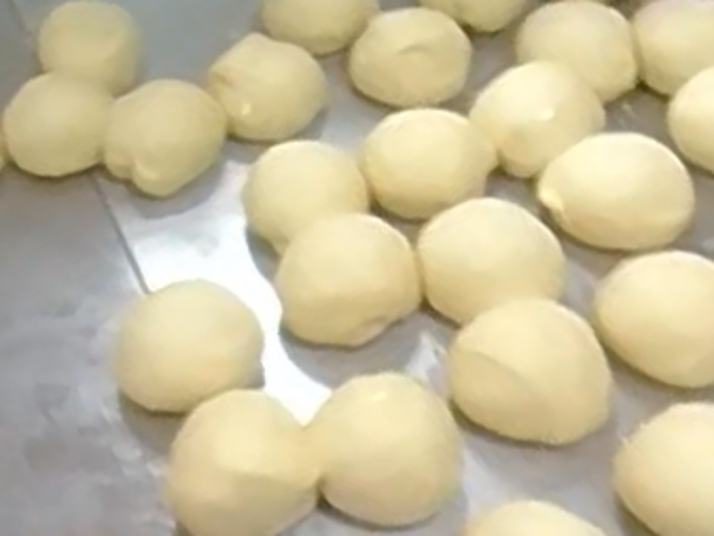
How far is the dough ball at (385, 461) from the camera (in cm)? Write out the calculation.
Opposite edges: (386, 373), (386, 530)
Physical size ≈ 6.5 cm
Apparent size = 530 - 373 = 157 px
Focal length ≈ 1400 px
Distance from the camera = focal length * physical size / apparent size = 1400 * 6.5 / 157 = 58.0 cm
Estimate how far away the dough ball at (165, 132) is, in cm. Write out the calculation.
Opposite edges: (103, 139), (226, 139)
Physical size ≈ 6.6 cm
Apparent size = 226 - 103 = 123 px
Distance from the camera = focal length * physical size / apparent size = 1400 * 6.6 / 123 = 75.1 cm
